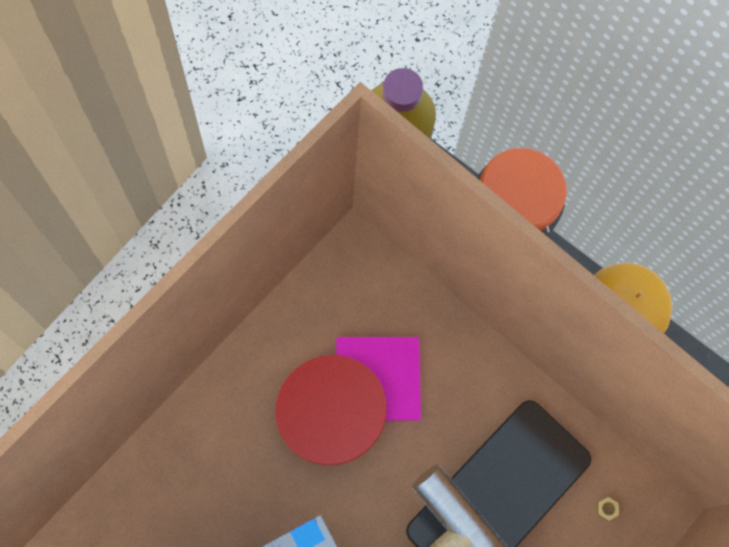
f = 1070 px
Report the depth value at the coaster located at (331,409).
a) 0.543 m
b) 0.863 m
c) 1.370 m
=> b) 0.863 m
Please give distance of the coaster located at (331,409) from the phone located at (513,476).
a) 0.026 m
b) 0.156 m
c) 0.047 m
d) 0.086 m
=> b) 0.156 m
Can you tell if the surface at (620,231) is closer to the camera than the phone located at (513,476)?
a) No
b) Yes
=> a) No
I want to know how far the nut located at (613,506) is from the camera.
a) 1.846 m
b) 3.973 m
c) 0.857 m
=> c) 0.857 m
